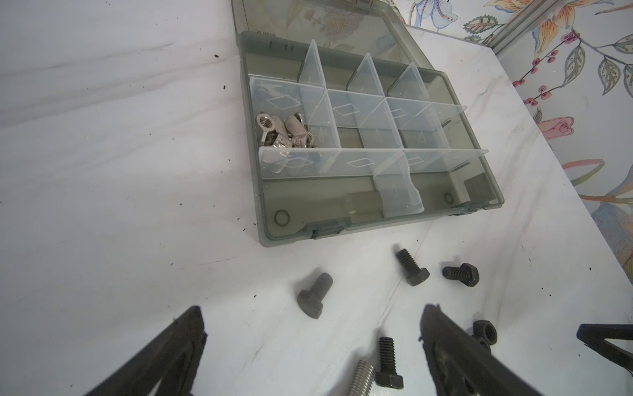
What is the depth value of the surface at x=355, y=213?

Roughly 248 millimetres.

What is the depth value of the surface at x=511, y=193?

Roughly 373 millimetres.

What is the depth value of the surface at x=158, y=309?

Roughly 162 millimetres.

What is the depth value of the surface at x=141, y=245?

Roughly 171 millimetres.

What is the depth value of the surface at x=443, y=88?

Roughly 332 millimetres.

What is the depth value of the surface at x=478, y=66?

Roughly 502 millimetres.

